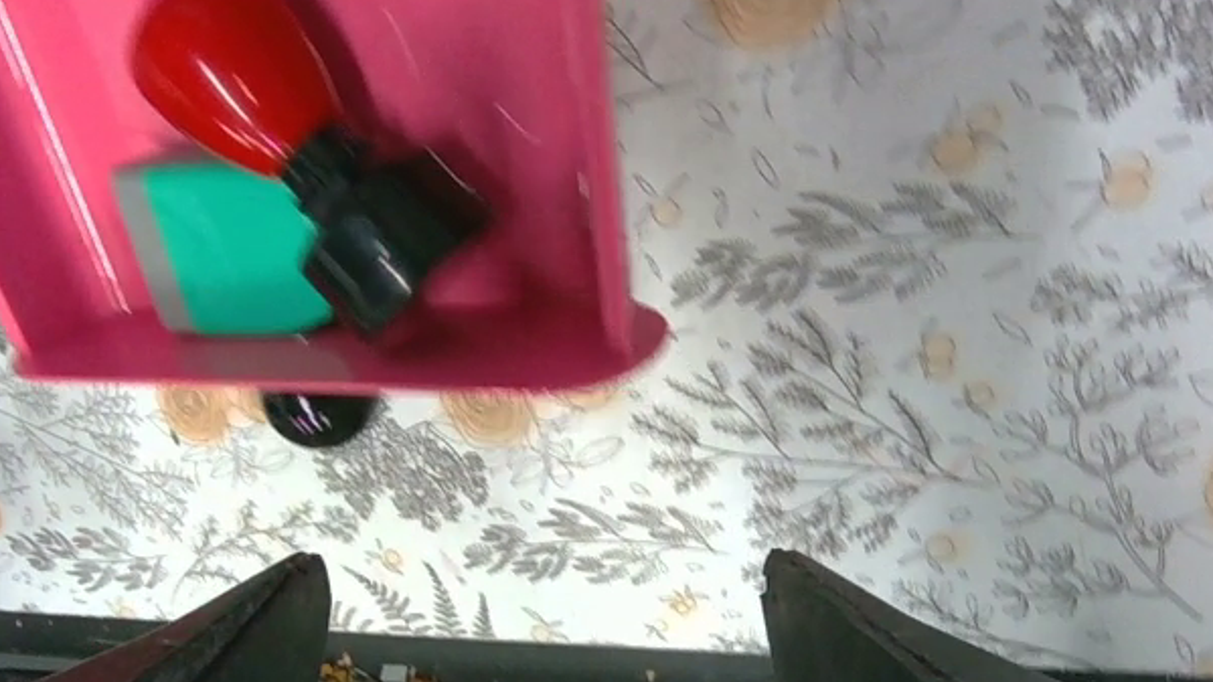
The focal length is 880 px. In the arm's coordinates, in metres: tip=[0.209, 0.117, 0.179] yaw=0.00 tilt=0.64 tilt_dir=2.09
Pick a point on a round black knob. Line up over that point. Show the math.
Round black knob: at (316, 419)
Where the gripper would land: (728, 363)
Gap right in the image ≈ -0.079 m
Gap up in the image ≈ 0.007 m (measured in the arm's xy plane; from this camera angle, the point appears below the landing spot)
Image right, in the arm's axes = (cos(yaw), sin(yaw)) = (cos(0.00), sin(0.00)) = (1.000, 0.000)
Image up, in the arm's axes = (-sin(yaw), cos(yaw)) = (0.000, 1.000)
Move = gap right * image right + gap up * image up = -0.079 * (1.000, 0.000) + 0.007 * (0.000, 1.000) = (-0.079, 0.007) m
Target = tip + move = (0.209, 0.117) + (-0.079, 0.007) = (0.130, 0.124) m
Length of the move = sqrt((-0.079)^2 + 0.007^2) = 0.079 m
Lined up before moving (within 0.02 m)? 0.079 >= 0.02, so no
